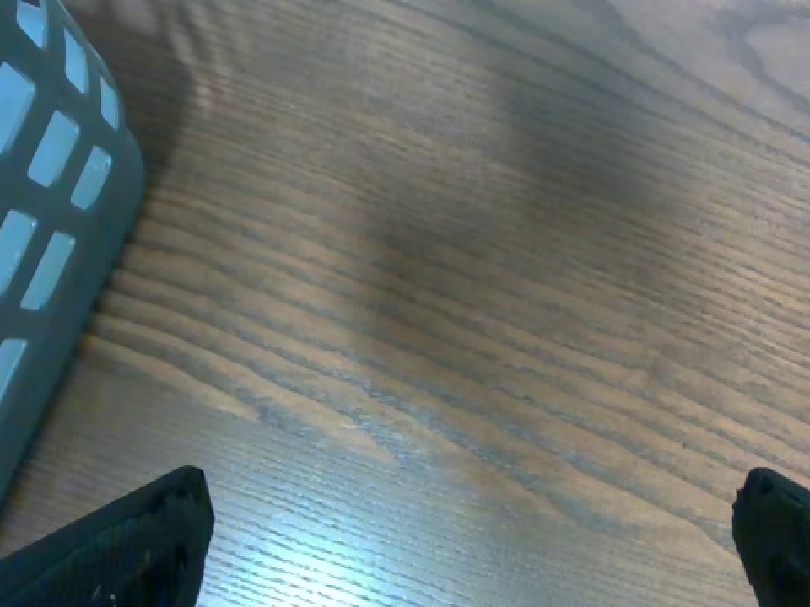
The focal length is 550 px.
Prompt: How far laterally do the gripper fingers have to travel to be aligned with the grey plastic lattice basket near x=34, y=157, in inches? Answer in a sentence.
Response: Laterally, the grey plastic lattice basket near x=34, y=157 lies away from the gripper tips by 5in left.

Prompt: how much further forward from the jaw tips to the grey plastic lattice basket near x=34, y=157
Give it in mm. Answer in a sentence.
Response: The approach-axis offset between the TCP and the grey plastic lattice basket near x=34, y=157 is 87mm.

